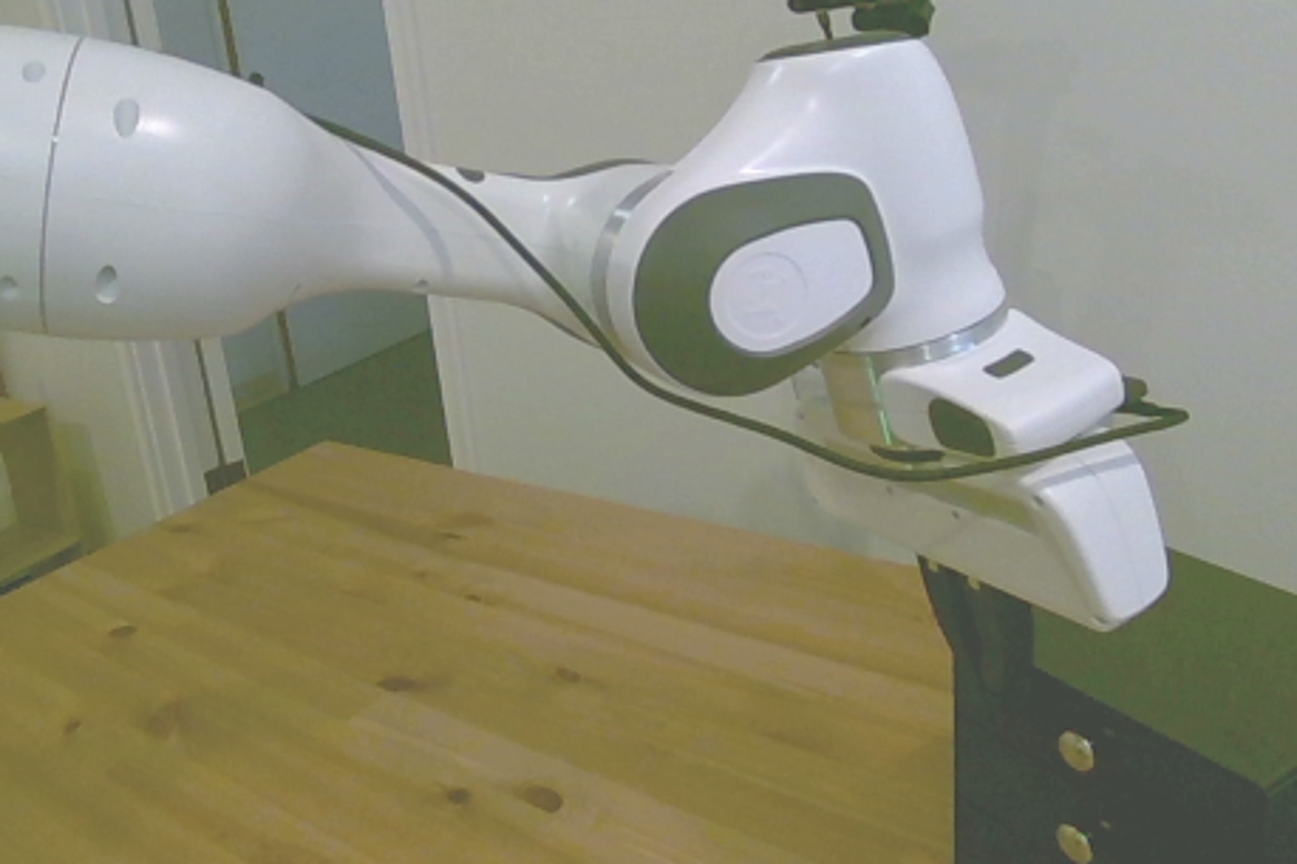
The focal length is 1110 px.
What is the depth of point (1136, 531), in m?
0.43
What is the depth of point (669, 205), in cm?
43.7
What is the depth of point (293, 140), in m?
0.41
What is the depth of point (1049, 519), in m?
0.45
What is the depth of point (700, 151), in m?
0.46
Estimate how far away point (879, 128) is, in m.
0.45
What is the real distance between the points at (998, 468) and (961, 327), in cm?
6.1
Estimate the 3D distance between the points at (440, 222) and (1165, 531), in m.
0.33
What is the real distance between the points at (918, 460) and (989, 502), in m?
0.03
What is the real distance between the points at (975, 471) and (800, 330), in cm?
10.5
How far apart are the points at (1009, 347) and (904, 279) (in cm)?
5.6
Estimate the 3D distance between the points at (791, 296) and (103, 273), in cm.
25.2
